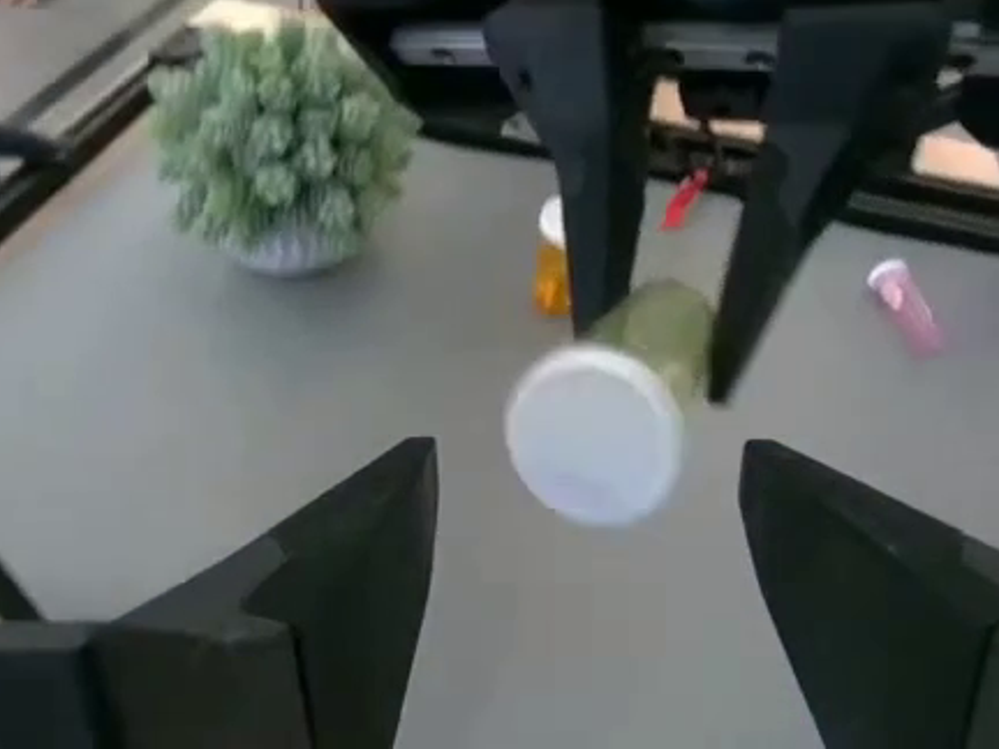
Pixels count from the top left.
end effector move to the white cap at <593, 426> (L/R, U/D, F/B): 0.0 centimetres left, 0.7 centimetres up, 0.0 centimetres back
